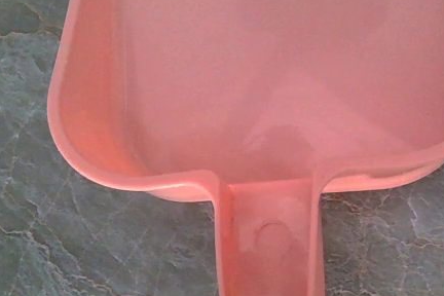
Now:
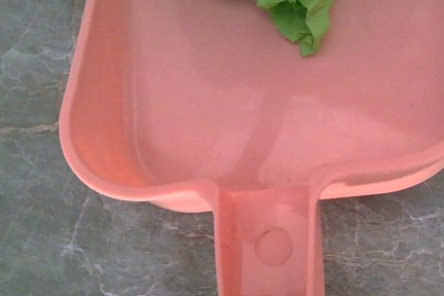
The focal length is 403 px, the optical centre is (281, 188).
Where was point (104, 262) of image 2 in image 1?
hidden
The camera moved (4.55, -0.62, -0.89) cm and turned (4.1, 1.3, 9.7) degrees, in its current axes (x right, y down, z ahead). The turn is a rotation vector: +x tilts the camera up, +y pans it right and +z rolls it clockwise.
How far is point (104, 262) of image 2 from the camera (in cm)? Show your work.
Match in image 1: hidden, so can't triangulate
Depth: about 14.6 cm
